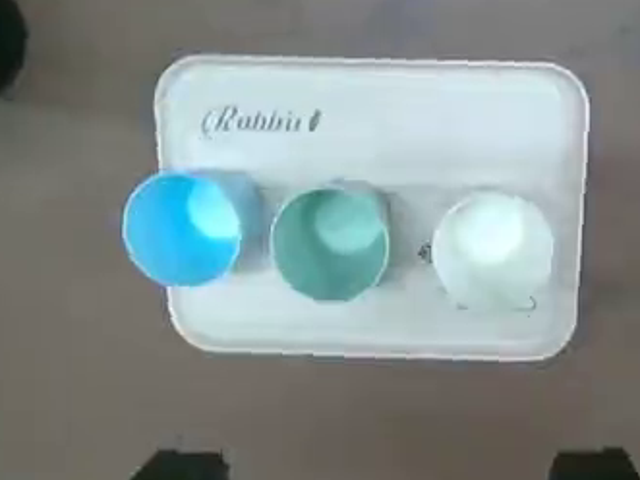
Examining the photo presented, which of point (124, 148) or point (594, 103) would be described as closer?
point (594, 103)

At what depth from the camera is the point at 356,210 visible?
1.789 ft

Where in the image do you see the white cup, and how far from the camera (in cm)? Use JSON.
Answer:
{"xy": [494, 248], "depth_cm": 54.4}

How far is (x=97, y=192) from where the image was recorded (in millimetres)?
592

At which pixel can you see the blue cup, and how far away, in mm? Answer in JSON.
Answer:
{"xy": [188, 229], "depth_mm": 548}

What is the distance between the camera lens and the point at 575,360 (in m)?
0.553

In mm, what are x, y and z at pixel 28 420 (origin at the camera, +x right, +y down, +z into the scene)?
(-233, 147, 652)

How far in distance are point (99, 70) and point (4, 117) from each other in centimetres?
8.2

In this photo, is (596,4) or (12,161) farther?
(12,161)

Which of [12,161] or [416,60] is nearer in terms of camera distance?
[416,60]

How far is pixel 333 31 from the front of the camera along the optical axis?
52.9 cm

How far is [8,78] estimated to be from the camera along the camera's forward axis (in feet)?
1.878

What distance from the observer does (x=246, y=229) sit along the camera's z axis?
513 millimetres

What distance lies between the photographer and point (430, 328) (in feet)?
1.863

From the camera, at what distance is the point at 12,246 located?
61.6 cm

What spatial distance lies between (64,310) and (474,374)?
1.060ft

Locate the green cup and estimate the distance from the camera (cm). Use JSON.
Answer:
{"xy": [331, 240], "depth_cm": 55.6}

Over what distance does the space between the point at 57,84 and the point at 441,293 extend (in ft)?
1.049

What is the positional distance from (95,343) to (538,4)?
1.390 feet

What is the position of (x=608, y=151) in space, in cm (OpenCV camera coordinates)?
(20.6, -6.3, 51.1)
